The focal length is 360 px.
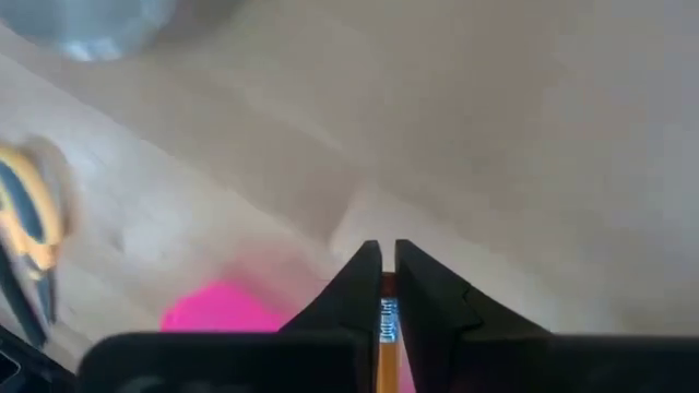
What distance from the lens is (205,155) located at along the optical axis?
16.6cm

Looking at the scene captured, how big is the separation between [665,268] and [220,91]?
0.581 feet

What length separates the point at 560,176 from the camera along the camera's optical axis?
0.117 metres

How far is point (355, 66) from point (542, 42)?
0.058 m

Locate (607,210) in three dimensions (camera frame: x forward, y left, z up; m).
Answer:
(0.117, -0.086, -0.004)

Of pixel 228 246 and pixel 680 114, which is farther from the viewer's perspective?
pixel 228 246

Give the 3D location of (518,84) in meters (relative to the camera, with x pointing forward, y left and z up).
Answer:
(0.109, -0.053, 0.035)

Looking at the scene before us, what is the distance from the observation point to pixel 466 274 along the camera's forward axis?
14.7 centimetres

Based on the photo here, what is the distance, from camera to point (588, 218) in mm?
120

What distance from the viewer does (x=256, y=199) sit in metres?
0.167

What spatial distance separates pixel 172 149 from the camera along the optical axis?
6.72 inches

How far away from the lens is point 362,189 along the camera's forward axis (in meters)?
0.145

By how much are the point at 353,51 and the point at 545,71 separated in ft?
0.199

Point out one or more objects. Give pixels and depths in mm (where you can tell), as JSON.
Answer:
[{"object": "pink lid", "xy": [218, 308], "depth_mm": 196}, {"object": "pencil", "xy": [387, 338]}]

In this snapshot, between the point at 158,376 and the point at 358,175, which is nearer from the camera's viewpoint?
the point at 158,376

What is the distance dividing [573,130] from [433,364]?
8.6 centimetres

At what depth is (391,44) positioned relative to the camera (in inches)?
4.56
